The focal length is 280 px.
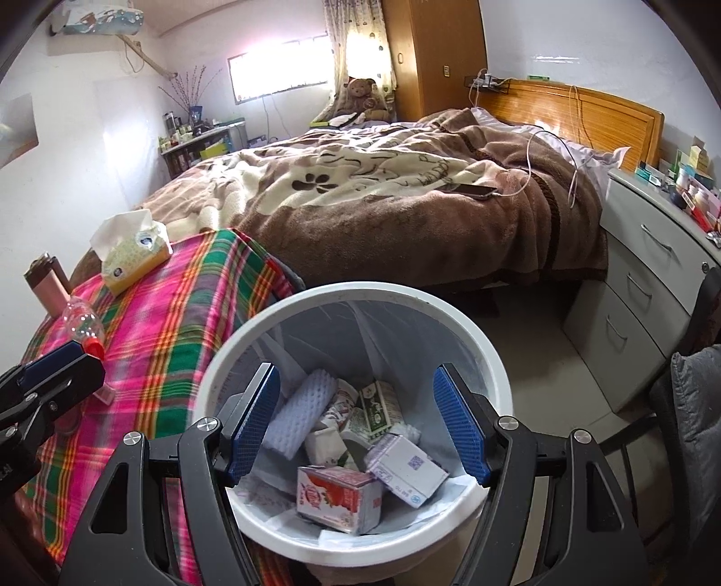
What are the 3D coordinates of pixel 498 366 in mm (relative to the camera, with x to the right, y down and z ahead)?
(103, 48, 175)

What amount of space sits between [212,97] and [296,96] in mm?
821

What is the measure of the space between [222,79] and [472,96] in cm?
212.6

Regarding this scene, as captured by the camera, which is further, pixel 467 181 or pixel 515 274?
pixel 467 181

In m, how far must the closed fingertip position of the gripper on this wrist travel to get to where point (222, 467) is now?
0.08

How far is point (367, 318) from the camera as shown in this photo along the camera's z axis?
0.28 metres

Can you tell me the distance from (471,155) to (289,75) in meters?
2.03

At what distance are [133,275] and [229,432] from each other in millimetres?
419

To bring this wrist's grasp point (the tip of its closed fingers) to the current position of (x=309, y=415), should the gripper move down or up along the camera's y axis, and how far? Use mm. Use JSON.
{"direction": "down", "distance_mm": 75}

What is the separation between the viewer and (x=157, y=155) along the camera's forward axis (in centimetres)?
169.3

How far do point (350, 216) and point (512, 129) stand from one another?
3.230 ft

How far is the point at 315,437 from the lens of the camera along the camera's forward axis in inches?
9.61

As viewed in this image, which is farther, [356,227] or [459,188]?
[459,188]

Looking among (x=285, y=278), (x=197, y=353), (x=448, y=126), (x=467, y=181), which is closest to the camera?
(x=197, y=353)

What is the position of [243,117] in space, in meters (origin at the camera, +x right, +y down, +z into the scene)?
(-1.021, -1.682, 2.026)

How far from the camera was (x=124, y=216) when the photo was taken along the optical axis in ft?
1.09

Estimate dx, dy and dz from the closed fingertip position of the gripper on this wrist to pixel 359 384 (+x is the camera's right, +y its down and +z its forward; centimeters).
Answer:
(0.7, 6.7, 19.9)

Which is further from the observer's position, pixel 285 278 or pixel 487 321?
pixel 487 321

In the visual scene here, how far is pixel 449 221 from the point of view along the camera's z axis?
1.659 feet

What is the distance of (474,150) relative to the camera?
2.884ft

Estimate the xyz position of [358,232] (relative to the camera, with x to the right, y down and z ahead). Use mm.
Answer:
(11, -125, 513)

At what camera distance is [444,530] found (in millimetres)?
103

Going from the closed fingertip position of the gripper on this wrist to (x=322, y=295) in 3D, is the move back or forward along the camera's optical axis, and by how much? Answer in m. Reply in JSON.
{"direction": "forward", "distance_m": 0.135}

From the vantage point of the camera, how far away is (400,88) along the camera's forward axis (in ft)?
5.80

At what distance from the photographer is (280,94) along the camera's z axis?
195.2 centimetres

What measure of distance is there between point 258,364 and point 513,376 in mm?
700

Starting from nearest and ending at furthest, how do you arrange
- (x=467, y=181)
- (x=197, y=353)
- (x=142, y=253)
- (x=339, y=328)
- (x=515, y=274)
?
(x=197, y=353), (x=339, y=328), (x=142, y=253), (x=515, y=274), (x=467, y=181)
